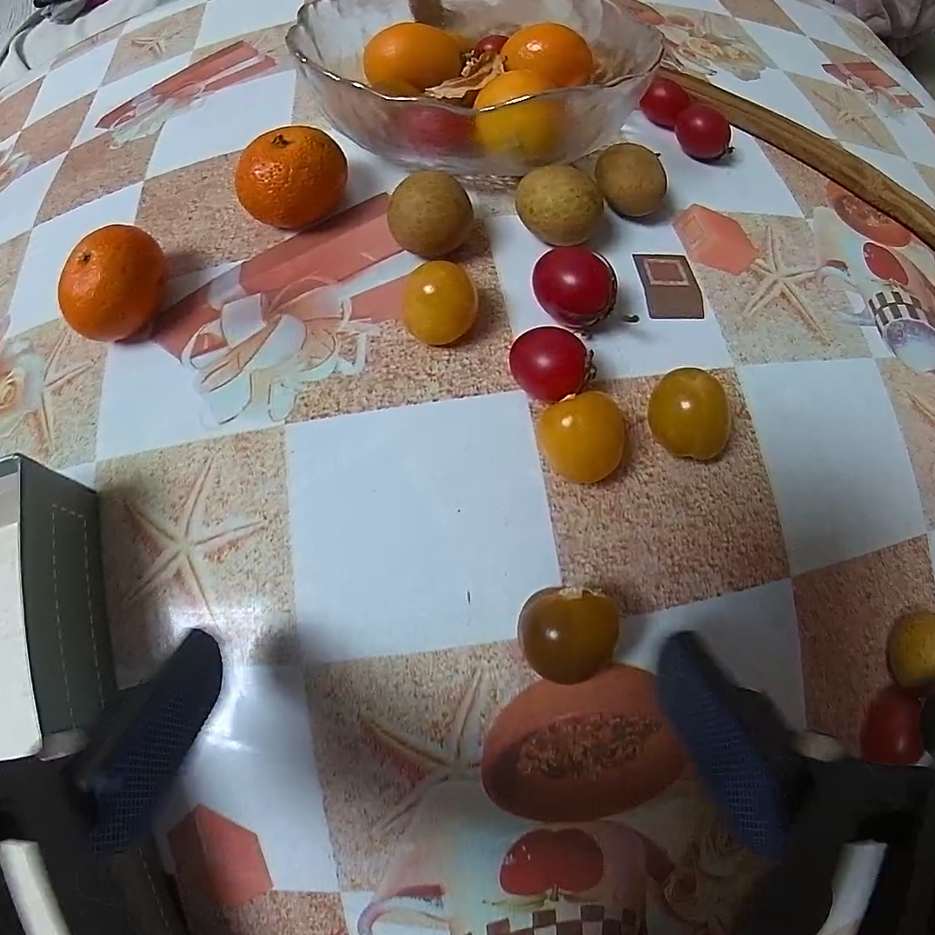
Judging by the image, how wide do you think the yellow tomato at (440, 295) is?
0.020 m
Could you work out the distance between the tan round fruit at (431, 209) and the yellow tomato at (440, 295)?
0.029 m
